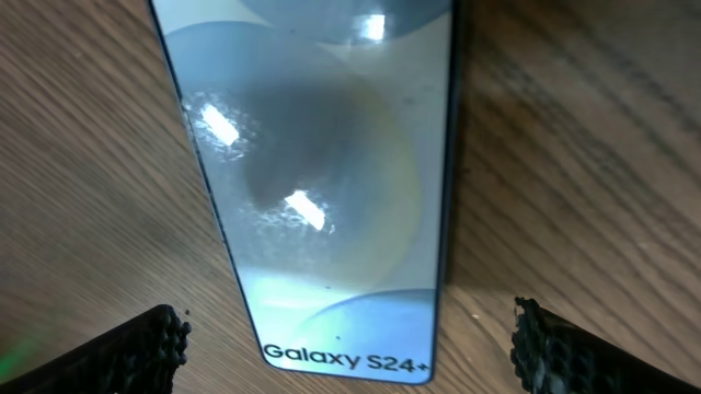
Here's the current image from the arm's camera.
**Which side of the fingers is the phone on, and how far over? (in centimeters)**
left by 0.8 centimeters

**What's the approach-axis offset to the phone from the fingertips? (in centimeters)**
2.3 centimeters

